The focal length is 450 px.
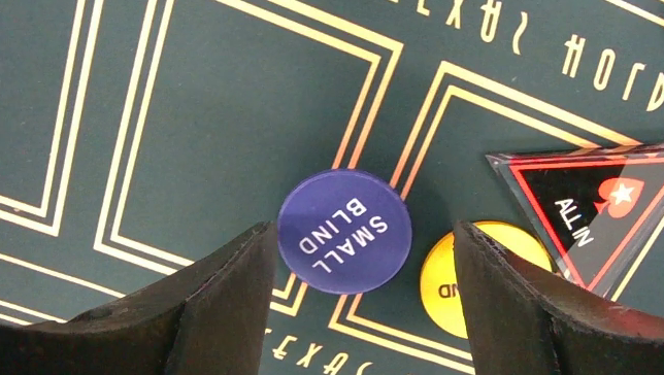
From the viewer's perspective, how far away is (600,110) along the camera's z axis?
0.459ft

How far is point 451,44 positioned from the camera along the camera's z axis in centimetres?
13.7

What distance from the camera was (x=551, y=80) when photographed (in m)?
0.138

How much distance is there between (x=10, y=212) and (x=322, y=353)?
12.5 centimetres

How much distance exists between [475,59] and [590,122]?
0.146ft

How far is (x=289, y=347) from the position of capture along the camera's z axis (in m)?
0.180

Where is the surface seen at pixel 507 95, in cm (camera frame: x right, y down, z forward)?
(5.7, -3.0, 14.1)

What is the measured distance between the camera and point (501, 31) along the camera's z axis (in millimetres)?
135

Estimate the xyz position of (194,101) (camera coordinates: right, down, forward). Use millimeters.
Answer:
(-45, -28, 150)

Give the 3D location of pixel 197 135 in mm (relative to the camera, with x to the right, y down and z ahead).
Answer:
(-45, -18, 154)

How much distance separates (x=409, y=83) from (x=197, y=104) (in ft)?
0.229

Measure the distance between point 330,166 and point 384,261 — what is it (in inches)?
1.45

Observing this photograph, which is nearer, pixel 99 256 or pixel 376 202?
pixel 376 202

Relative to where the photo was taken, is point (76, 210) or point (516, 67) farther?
point (76, 210)

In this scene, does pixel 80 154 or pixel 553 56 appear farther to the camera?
pixel 80 154

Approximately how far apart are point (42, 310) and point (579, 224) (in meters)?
0.202

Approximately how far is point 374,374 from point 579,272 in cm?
8.9

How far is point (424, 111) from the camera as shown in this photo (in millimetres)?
145

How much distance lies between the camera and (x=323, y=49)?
0.463 ft

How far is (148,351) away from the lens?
0.211 ft

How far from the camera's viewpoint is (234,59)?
5.68 inches
